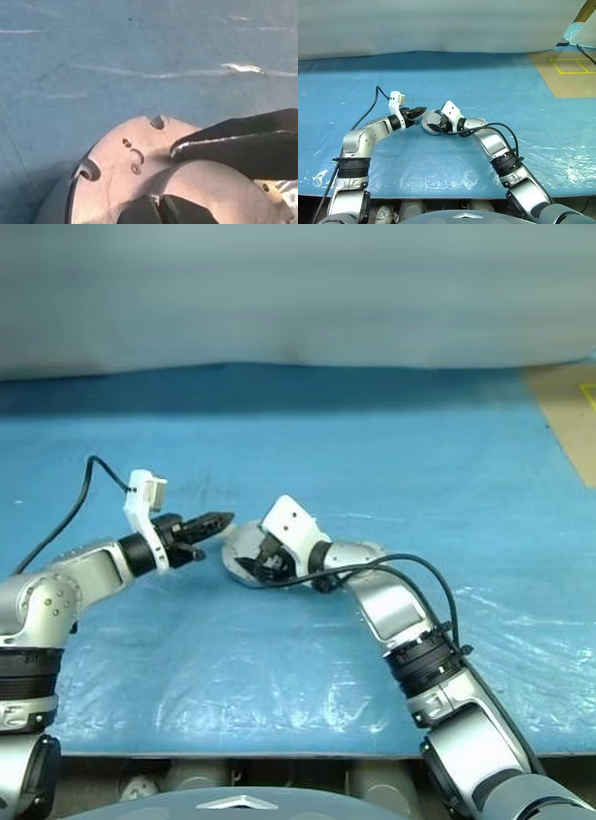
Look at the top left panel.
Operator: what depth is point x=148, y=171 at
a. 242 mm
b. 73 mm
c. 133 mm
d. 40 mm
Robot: c. 133 mm
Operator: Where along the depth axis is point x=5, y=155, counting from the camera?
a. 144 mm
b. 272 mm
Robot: a. 144 mm
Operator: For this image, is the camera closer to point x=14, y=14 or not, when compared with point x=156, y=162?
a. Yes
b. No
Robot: b. No
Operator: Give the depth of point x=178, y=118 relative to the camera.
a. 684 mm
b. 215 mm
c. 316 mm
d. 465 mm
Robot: b. 215 mm
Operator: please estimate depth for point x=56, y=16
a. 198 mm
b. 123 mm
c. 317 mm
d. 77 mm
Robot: a. 198 mm
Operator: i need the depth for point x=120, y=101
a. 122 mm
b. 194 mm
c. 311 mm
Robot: b. 194 mm
